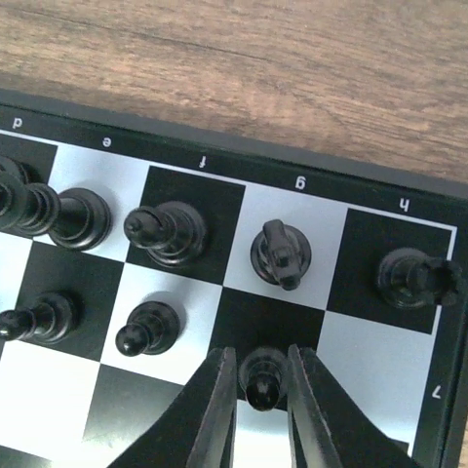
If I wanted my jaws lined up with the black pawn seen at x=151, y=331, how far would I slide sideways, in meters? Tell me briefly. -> My estimate is 0.029 metres to the left.
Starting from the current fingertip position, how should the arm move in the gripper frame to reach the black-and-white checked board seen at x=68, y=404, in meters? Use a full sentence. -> The move is 0.059 metres to the left, 0.025 metres down and 0.010 metres forward.
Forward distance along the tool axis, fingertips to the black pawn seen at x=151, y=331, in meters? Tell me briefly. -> Estimated 0.009 metres.
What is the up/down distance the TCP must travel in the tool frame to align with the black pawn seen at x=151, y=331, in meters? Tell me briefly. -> Around 0.005 metres up, I think.
